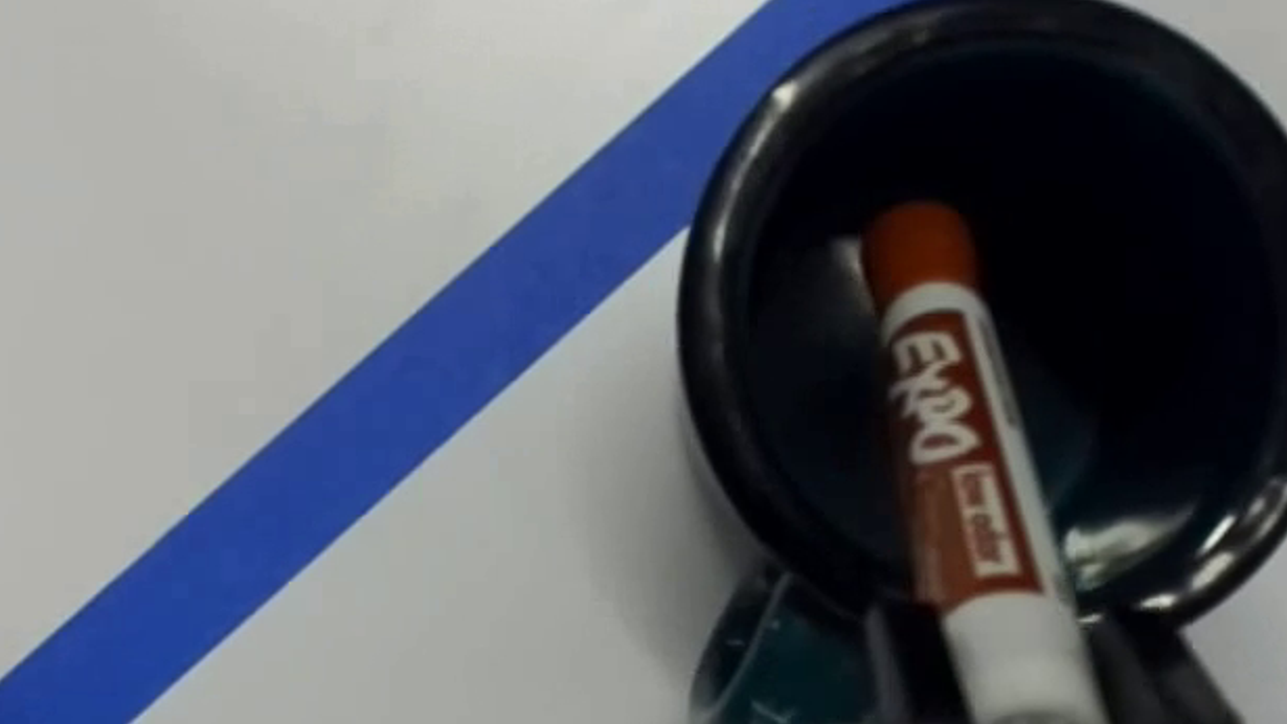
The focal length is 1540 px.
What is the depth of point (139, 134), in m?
0.314
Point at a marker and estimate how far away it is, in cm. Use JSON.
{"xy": [988, 570], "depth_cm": 18.6}
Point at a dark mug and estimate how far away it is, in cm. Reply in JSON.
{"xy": [1007, 99], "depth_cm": 24.8}
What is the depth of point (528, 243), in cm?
32.0
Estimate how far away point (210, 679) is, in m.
0.317
